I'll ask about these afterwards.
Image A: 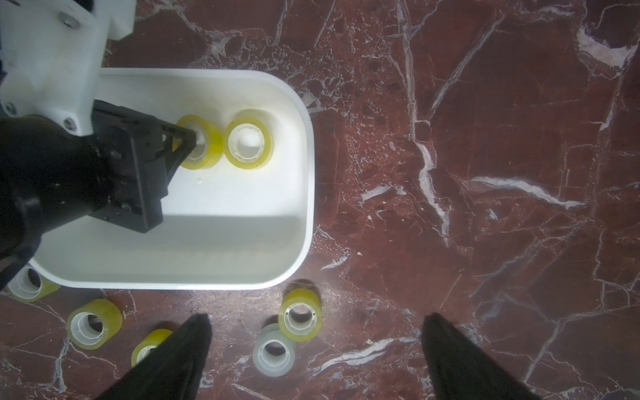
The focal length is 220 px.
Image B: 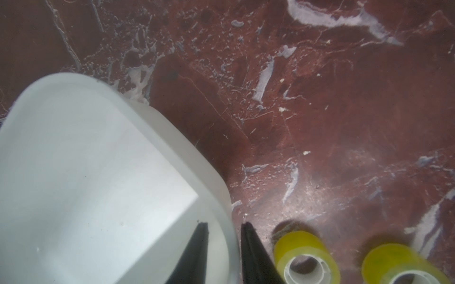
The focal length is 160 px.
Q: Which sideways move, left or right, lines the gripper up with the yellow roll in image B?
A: right
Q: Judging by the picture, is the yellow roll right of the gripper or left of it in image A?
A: left
